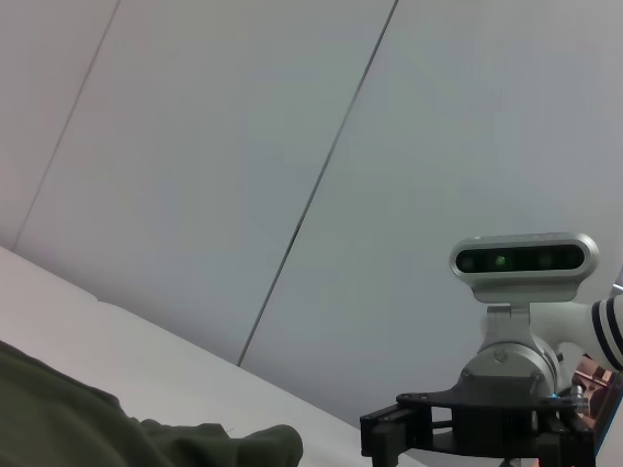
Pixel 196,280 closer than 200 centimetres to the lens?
yes
